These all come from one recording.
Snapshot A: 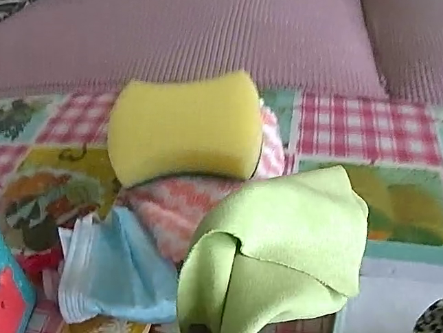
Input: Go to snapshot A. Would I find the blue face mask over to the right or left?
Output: left
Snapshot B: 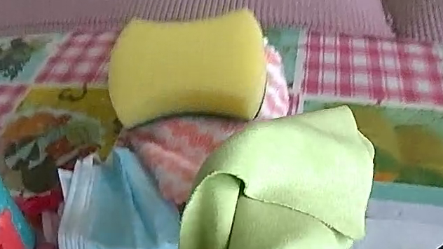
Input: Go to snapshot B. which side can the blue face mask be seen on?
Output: left
